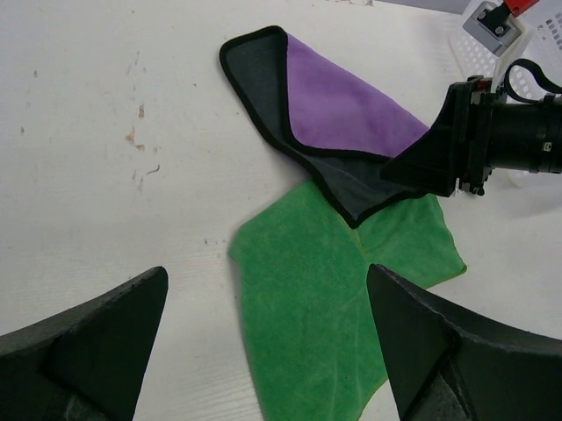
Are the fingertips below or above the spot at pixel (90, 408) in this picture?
In the picture, the fingertips are above the spot at pixel (90, 408).
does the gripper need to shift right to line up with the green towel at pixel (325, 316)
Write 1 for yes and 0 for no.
1
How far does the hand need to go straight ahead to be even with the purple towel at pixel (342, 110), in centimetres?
Roughly 30.1 centimetres.
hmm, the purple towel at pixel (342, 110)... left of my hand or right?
For the purple towel at pixel (342, 110), it's right.
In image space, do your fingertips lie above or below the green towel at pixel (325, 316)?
In the camera image, the fingertips are above the green towel at pixel (325, 316).
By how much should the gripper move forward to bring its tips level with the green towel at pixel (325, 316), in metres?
Approximately 0.081 metres.
